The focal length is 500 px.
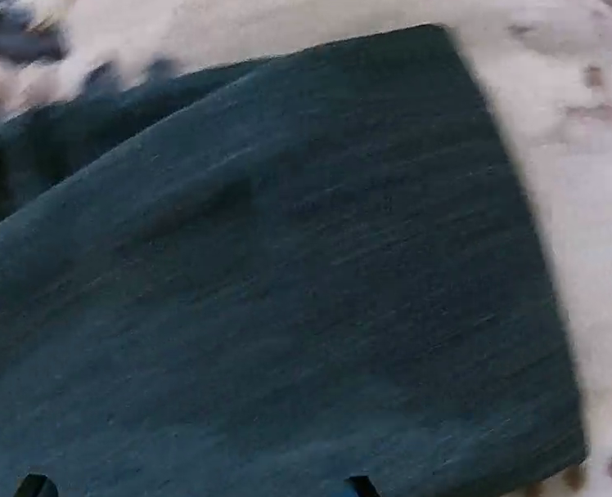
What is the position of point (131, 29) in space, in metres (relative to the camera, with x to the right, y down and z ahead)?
(-0.062, -0.088, 0.176)

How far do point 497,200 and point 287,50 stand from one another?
86 millimetres

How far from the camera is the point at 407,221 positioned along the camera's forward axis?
148 millimetres

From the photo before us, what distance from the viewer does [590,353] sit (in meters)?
0.150

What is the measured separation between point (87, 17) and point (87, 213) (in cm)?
9.3

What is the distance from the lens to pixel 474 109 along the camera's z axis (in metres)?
0.159

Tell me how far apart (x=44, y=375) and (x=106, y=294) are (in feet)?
0.116

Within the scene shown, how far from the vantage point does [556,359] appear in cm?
14.6

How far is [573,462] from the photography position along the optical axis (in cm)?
13.9

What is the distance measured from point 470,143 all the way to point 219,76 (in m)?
0.086

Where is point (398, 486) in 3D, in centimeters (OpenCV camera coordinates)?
(2.9, 6.6, 13.3)

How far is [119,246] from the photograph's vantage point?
0.480ft

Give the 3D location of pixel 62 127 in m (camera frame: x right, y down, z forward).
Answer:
(-0.085, -0.047, 0.166)

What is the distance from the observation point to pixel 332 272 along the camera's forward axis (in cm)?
14.6

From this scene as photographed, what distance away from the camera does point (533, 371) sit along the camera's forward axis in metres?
0.144

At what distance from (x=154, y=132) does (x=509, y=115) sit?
0.388 ft

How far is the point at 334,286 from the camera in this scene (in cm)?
14.5

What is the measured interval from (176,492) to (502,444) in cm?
10.1
